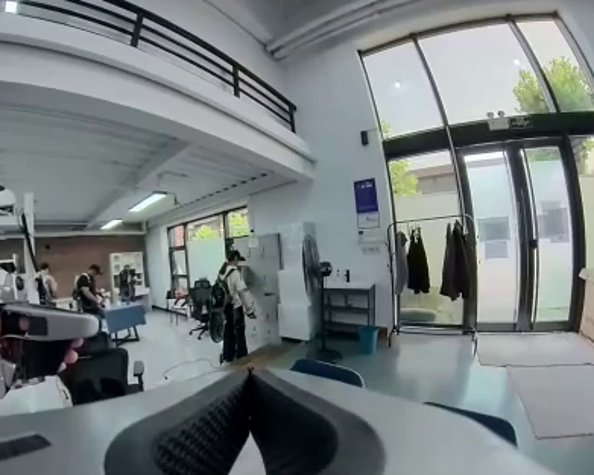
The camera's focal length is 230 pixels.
In camera coordinates, the spot at (x=164, y=173) has a depth of 3.35 m.
Of the spot at (x=154, y=132) and the spot at (x=246, y=88), the lower depth value goes to the spot at (x=154, y=132).
The z-distance from the camera to the spot at (x=41, y=187) is 2.41 m.
The picture puts the spot at (x=265, y=298) at a depth of 3.97 m.
The z-distance from the camera to the spot at (x=257, y=195) is 4.62 m.
The z-distance from the camera to the spot at (x=193, y=296) is 4.33 m.
The distance from the spot at (x=265, y=298) to the spot at (x=164, y=173) is 2.79 m.
